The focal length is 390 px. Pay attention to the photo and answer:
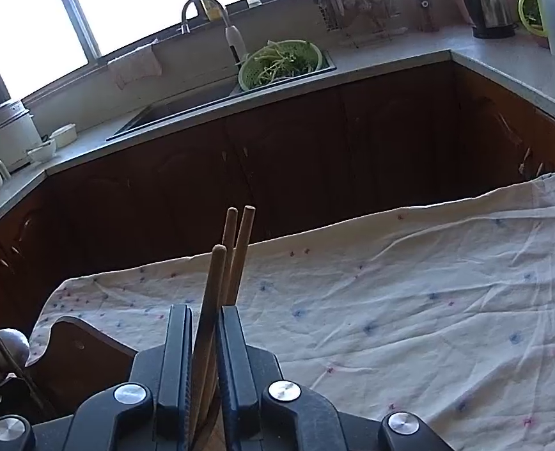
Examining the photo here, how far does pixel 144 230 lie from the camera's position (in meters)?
1.360

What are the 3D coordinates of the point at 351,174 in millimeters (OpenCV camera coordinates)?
(232, -153, 1202)

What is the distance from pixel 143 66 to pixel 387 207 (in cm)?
117.1

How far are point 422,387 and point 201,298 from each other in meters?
0.276

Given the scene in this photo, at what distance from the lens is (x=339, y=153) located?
1.169m

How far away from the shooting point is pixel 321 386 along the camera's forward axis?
0.318 m

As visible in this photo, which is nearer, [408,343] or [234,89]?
[408,343]

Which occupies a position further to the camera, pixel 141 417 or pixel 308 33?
pixel 308 33

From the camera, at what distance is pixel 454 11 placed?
4.068 feet

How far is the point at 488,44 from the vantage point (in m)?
0.918

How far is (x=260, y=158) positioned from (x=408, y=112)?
18.72 inches

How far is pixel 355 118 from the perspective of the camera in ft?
3.644

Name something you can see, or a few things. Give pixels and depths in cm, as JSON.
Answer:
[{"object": "wooden chopstick", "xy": [211, 288], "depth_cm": 13.5}, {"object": "holder", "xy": [84, 358], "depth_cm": 18.3}]

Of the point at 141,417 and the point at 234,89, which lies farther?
the point at 234,89

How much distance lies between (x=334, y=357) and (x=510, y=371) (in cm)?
16.1

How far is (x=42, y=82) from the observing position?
1.802 metres

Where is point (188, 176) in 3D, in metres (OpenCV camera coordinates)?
(-0.283, -0.159, 1.241)

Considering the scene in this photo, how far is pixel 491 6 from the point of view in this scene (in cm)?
92.6
